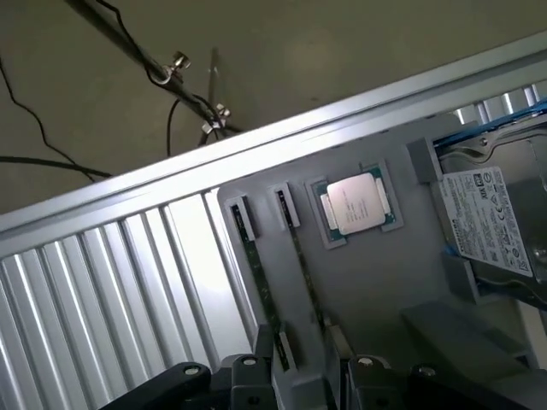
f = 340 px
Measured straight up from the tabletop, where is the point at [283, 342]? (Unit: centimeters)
approx. 3.2 centimeters

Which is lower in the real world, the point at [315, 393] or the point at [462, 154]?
the point at [315, 393]

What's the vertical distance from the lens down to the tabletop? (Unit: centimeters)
approx. 28.8 centimeters

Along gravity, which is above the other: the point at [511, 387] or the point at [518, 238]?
the point at [511, 387]

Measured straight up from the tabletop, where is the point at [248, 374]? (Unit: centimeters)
approx. 19.4 centimeters

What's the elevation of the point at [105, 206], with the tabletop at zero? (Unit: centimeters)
approx. 0.0 centimeters

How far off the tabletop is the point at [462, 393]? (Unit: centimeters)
approx. 20.3 centimeters

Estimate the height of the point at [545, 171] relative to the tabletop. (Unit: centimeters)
approx. 13.6 centimeters

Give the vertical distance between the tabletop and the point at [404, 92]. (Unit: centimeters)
approx. 0.0 centimeters

